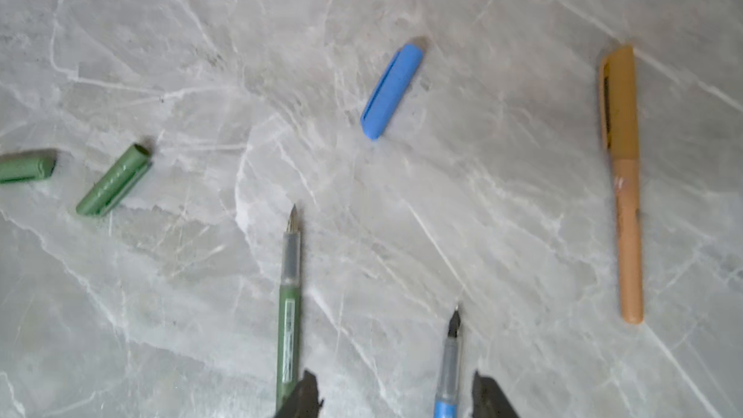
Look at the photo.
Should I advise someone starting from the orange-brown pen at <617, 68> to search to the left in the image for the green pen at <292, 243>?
yes

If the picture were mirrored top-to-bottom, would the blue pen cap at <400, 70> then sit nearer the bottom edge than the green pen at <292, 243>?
yes

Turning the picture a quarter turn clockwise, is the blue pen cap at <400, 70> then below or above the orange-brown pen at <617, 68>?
above

